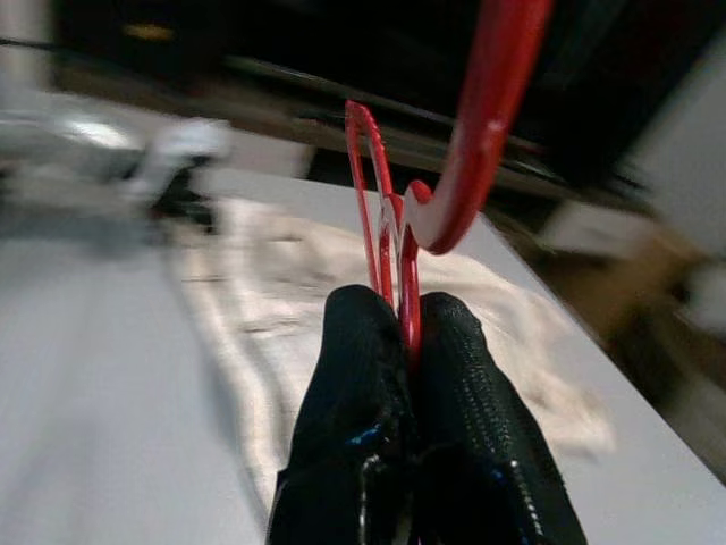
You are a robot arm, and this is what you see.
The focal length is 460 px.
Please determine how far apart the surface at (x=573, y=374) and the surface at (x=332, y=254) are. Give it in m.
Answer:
about 0.333 metres
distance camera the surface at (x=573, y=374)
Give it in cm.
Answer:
about 56.7 centimetres
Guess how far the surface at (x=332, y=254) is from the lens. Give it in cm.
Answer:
about 48.5 centimetres
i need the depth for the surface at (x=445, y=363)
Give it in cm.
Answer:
about 7.0 centimetres
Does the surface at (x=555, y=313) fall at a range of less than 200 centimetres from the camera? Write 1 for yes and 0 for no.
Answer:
1
